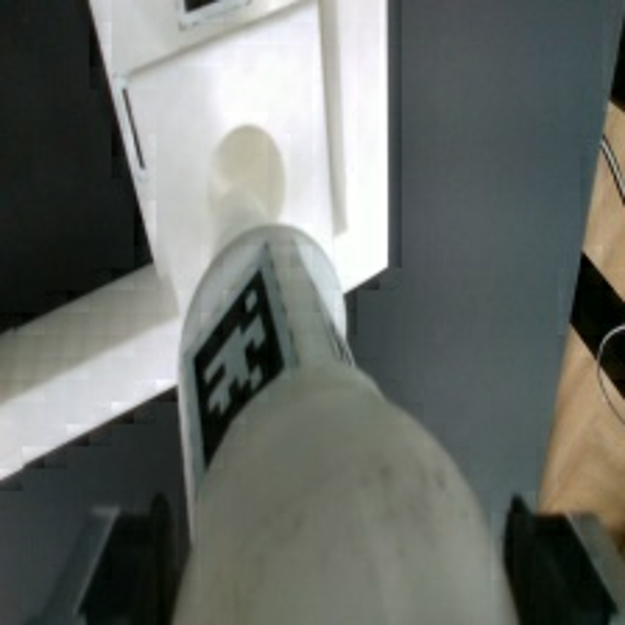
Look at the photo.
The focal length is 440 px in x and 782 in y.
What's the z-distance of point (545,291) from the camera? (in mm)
305 millimeters
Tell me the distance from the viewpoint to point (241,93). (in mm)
136 millimeters
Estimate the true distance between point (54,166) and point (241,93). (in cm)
10 centimeters
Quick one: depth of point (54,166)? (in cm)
19 centimeters
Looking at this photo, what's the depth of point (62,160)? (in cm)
19 centimeters
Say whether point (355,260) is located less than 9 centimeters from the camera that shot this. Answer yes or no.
No
